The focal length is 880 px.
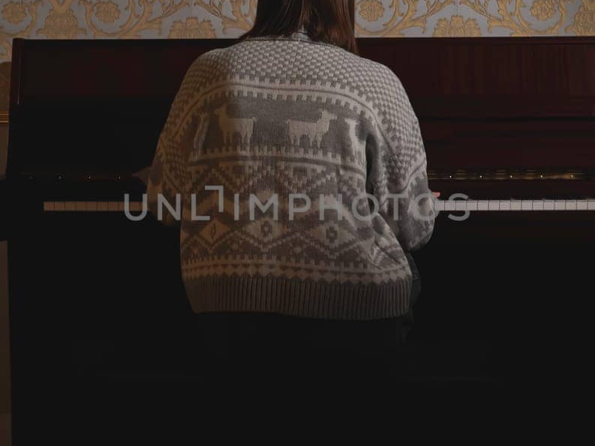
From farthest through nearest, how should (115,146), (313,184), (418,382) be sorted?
(115,146), (418,382), (313,184)

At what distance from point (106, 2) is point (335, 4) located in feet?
3.74

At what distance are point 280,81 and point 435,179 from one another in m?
0.66

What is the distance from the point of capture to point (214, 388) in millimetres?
1564

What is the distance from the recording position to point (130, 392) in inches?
63.2

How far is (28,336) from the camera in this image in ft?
6.65

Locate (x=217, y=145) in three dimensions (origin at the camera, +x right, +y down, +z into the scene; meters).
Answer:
(-0.12, -0.12, 1.36)

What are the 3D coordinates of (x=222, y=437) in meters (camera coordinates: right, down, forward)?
(-0.19, 0.53, 2.18)

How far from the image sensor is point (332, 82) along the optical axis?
4.37ft

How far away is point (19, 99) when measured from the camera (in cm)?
208

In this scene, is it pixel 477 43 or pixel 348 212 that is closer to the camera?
pixel 348 212

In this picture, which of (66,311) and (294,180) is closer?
(294,180)

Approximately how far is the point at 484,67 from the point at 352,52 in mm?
752

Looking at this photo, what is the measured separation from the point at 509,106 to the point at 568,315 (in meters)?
0.52

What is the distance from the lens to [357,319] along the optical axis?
138 centimetres

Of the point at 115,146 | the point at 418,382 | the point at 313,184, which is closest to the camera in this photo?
the point at 313,184

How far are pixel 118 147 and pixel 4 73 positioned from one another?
570 mm

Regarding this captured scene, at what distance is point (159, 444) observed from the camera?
2.17 m

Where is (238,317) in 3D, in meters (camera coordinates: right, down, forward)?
(-0.10, 0.15, 1.41)

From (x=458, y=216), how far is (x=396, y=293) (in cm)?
47

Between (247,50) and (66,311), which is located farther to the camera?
(66,311)

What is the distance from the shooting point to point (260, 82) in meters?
1.33

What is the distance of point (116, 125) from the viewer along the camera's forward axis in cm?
207
